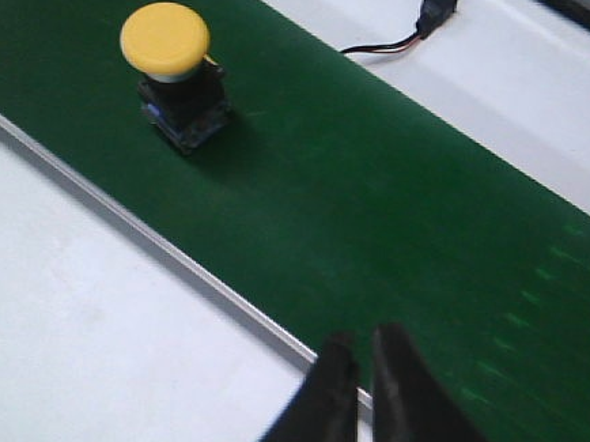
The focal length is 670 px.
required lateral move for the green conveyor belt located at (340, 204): left
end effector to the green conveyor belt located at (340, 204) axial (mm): 226
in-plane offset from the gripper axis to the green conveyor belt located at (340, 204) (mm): left 16 / down 54
